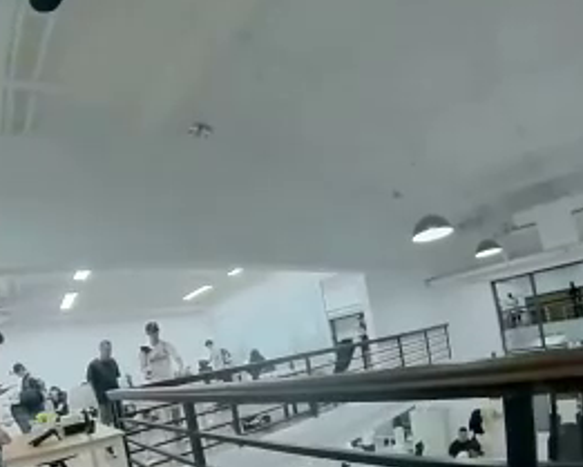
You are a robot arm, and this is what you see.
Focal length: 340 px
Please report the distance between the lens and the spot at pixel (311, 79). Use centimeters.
Roughly 336.7 centimeters.
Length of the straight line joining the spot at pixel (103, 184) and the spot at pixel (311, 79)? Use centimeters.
226.3 centimeters
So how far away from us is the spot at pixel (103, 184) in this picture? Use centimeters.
Its depth is about 322.7 centimeters.
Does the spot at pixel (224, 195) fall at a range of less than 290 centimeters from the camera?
Nope
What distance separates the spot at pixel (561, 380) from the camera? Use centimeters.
Its depth is about 50.4 centimeters.
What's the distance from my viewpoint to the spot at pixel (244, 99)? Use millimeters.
Looks like 3361 millimeters.
